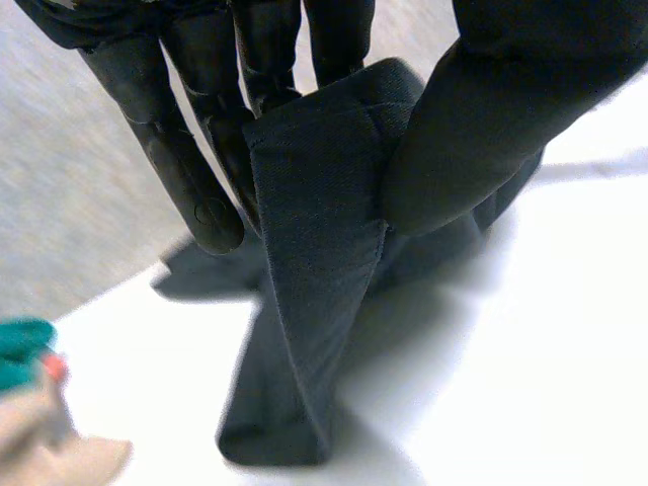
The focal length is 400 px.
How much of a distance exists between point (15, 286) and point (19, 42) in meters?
0.332

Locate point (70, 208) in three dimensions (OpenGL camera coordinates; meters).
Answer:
(-0.376, 0.057, -0.583)

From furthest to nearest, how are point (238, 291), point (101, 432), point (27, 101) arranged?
point (27, 101)
point (238, 291)
point (101, 432)

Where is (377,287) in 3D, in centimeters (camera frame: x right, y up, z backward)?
(4.5, -3.5, -34.4)

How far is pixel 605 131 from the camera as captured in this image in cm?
46.2

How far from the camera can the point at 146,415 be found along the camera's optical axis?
0.304 metres

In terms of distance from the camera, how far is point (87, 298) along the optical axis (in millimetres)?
614

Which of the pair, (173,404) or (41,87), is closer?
(173,404)

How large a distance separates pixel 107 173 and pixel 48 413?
423 millimetres

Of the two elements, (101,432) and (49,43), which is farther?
(49,43)

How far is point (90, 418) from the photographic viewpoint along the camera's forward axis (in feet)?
1.069

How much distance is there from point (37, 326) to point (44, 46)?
38.3 centimetres

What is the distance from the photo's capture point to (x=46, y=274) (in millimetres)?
580

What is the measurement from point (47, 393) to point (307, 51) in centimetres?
68.3

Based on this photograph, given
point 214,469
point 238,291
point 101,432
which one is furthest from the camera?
point 238,291

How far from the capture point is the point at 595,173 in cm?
38.4

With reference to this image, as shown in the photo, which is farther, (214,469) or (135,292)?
(135,292)

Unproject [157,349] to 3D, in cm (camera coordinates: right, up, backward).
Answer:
(-16.5, -10.2, -39.0)

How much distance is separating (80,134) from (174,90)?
0.155 m

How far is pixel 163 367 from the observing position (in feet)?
1.174

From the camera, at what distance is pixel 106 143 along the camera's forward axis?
1.954ft

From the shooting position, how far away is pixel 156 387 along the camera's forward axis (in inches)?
13.11

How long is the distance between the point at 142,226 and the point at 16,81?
24.9 centimetres
